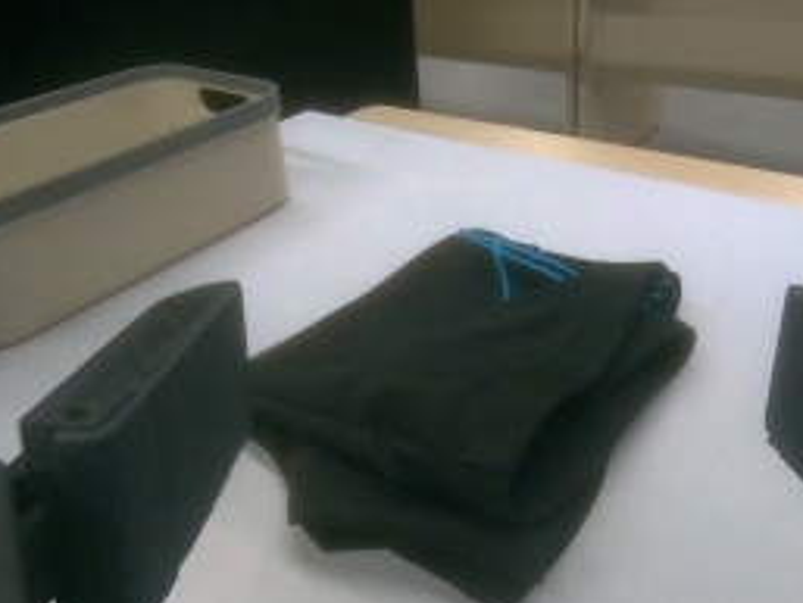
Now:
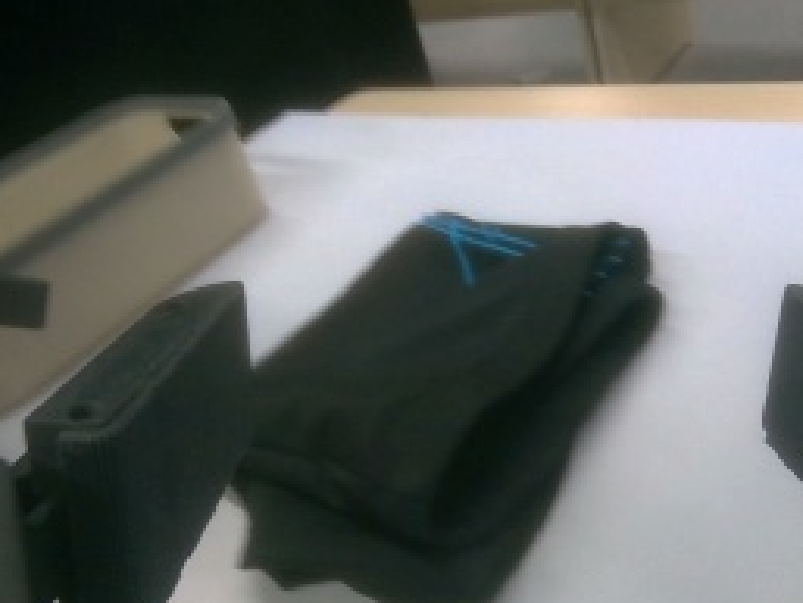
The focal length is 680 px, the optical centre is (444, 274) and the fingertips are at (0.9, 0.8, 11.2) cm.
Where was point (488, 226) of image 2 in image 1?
[532, 248]
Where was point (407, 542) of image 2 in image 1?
[473, 516]
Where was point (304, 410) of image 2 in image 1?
[363, 385]
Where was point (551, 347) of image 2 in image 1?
[604, 363]
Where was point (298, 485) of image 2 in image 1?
[351, 454]
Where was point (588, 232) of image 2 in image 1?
[634, 269]
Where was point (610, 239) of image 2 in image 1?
[655, 278]
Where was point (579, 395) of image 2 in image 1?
[620, 410]
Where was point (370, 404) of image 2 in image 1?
[439, 385]
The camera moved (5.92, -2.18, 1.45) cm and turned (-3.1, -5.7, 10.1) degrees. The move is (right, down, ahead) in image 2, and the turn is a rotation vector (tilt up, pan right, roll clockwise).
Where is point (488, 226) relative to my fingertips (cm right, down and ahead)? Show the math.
Match in image 1: (532, 248)
Lens distortion: small
Corrected for the turn = (532, 248) rotated by (3.1, 5.7, -10.1) degrees = (593, 189)
Shift in x = 593 - 488 = 105 px
Pixels from centre = 593 - 444 = 149 px
Depth = (focal length * move right - pixels from centre * move ahead) / shift = (680 * 5.92 - 149 * 1.45) / 105 = (4025.6 - 216.05) / 105 = 3809.55 / 105 = 36.3 cm
Right of the camera = (x - centre x) * depth / focal length = (488 - 444) * 36.3 / 680 = 2.3 cm
Down from the camera = (y - centre y) * depth / focal length = (226 - 274) * 36.3 / 680 = -2.6 cm
From the fingertips = (right, down, depth) - fingertips = (2.3, -2.6, 36.3) - (0.9, 0.8, 11.2) = (1.4, -3.4, 25.1) cm
Is that point where the fingertips would close? no
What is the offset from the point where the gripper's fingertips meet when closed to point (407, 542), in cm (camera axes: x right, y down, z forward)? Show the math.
Match in image 1: (473, 516)
Lens distortion: small
Corrected for the turn = (473, 516) rotated by (3.1, 5.7, -10.1) degrees = (579, 463)
Shift in x = 579 - 407 = 172 px
Pixels from centre = 579 - 444 = 135 px
Depth = (focal length * move right - pixels from centre * move ahead) / shift = (680 * 5.92 - 135 * 1.45) / 172 = (4025.6 - 195.75) / 172 = 3829.85 / 172 = 22.3 cm
Right of the camera = (x - centre x) * depth / focal length = (407 - 444) * 22.3 / 680 = -1.2 cm
Down from the camera = (y - centre y) * depth / focal length = (542 - 274) * 22.3 / 680 = 8.8 cm
From the fingertips = (right, down, depth) - fingertips = (-1.2, 8.8, 22.3) - (0.9, 0.8, 11.2) = (-2.1, 8.0, 11.1) cm
Is that point where the fingertips would close? no
